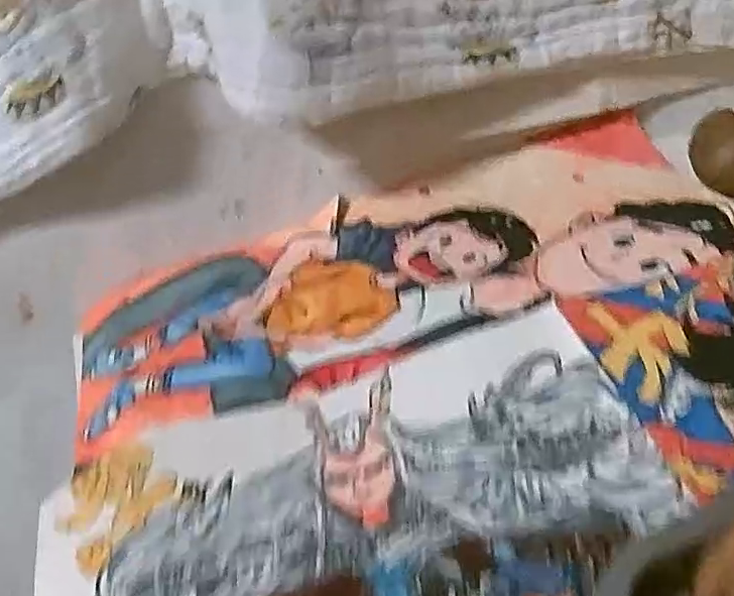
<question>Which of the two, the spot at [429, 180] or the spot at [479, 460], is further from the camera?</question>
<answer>spot at [429, 180]</answer>
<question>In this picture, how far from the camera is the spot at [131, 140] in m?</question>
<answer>0.418</answer>
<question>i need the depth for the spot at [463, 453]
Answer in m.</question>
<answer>0.287</answer>
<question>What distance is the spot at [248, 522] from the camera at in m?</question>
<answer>0.279</answer>
